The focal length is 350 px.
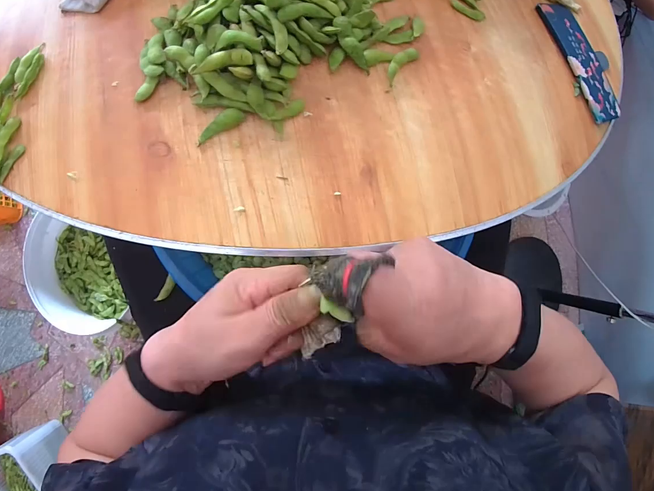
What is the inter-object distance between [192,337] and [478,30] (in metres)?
0.387

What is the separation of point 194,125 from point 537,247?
1.295m

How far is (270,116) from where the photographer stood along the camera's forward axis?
0.811 ft

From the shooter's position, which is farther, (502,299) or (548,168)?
(548,168)

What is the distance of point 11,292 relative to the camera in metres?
0.852

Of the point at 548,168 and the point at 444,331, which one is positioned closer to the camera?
the point at 444,331

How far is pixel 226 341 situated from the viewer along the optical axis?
0.629ft

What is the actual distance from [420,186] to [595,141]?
0.270 metres

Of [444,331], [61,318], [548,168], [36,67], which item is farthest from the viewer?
[61,318]

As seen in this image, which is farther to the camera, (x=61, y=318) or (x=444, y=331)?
(x=61, y=318)

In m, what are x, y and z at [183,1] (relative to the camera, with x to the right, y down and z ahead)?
(-0.121, -0.226, 0.245)

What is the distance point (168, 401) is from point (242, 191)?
16.7cm

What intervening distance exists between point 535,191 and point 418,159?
0.444 feet

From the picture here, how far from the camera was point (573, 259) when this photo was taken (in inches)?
46.08

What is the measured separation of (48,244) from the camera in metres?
0.634

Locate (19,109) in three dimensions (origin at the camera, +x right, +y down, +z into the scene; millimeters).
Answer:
(-281, -138, 218)

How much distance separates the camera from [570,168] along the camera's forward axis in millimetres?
312

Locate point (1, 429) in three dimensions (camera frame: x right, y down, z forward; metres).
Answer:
(-1.257, 0.712, 0.787)

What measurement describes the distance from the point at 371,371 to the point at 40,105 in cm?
39.5

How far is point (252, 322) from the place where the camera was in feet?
0.629

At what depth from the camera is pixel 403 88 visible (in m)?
0.278

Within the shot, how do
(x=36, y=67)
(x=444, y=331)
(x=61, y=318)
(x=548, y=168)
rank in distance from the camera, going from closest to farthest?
(x=444, y=331)
(x=36, y=67)
(x=548, y=168)
(x=61, y=318)

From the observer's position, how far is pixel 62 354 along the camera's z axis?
0.884m
